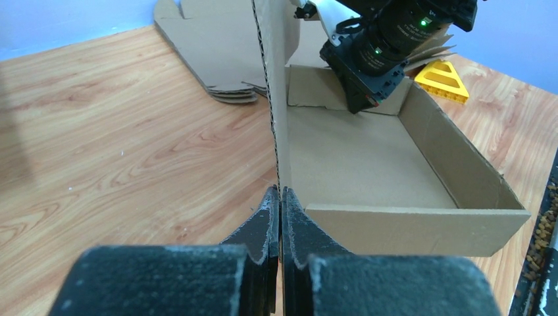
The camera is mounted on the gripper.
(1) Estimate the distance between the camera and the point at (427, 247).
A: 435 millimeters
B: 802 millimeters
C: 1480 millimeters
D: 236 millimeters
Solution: D
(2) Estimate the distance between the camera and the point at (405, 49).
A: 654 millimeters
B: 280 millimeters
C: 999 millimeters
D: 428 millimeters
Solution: B
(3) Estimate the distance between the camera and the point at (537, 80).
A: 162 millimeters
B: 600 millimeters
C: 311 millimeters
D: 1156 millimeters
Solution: B
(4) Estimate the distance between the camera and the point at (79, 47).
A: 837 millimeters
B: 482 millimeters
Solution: B
